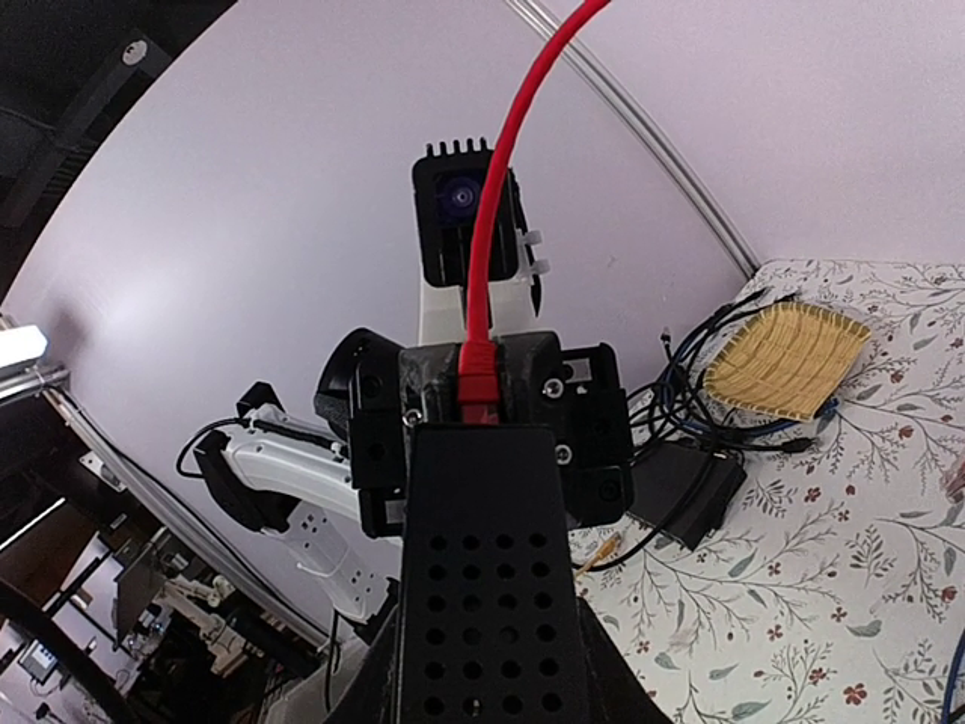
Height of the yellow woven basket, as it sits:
3.0 centimeters
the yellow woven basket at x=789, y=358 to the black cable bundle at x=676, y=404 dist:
17.1 centimeters
